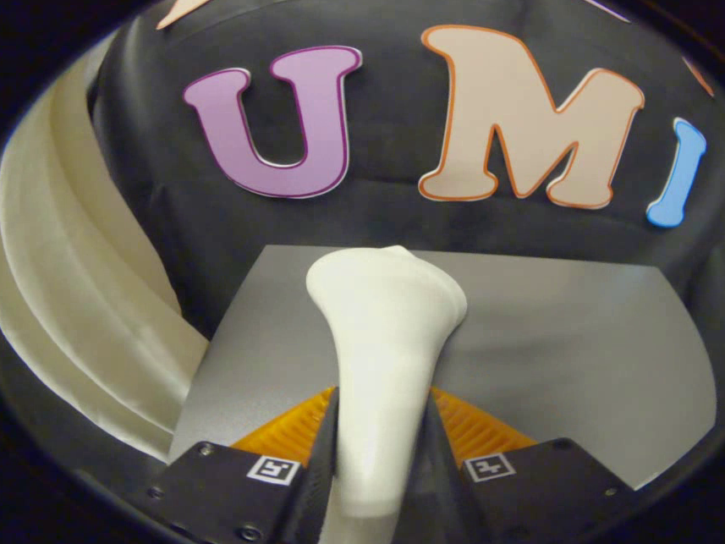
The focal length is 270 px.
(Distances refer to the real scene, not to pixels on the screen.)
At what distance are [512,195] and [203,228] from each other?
0.572m

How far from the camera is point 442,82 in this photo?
237 mm

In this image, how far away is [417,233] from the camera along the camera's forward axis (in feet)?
1.369

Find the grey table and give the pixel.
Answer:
(559, 345)

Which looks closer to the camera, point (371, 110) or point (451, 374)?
point (451, 374)

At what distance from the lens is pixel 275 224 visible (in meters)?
0.460

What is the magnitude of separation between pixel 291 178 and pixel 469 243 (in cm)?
30.5

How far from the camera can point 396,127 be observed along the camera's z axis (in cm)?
29.6

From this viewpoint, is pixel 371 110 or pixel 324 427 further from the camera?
pixel 371 110

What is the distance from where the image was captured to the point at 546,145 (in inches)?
10.32

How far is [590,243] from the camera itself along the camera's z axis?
1.166 feet

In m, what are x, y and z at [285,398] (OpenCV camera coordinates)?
(-0.060, 0.107, 0.179)

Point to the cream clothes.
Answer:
(85, 303)

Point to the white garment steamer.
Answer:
(386,337)

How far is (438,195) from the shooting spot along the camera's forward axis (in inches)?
14.34

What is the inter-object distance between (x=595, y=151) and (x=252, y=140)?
51.4 centimetres

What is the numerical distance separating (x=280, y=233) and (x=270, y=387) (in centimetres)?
34.7

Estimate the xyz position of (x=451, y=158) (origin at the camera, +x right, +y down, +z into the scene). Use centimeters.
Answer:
(11.3, -17.3, 31.7)

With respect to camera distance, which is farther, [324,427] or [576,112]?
[576,112]

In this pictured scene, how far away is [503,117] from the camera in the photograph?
0.826 ft
